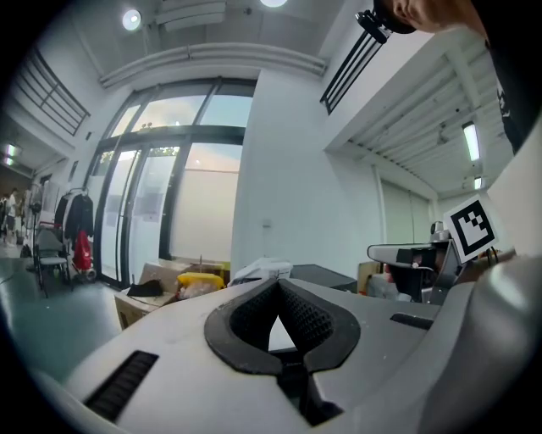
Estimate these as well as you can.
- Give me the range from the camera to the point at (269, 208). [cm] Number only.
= 147.9
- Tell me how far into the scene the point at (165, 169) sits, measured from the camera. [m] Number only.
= 1.570
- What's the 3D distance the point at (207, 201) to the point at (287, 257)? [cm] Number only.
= 128.7
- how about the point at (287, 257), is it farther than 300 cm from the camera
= no
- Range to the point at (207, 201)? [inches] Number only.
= 65.3
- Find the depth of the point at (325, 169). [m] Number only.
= 1.720
